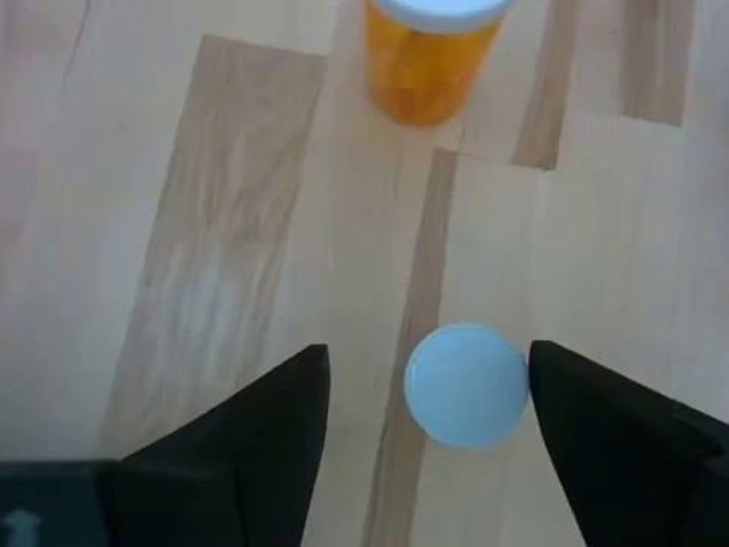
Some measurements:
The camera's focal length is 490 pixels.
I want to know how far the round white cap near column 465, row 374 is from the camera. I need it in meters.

Roughly 0.104m.

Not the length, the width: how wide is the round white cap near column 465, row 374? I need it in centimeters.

Roughly 2.6cm.

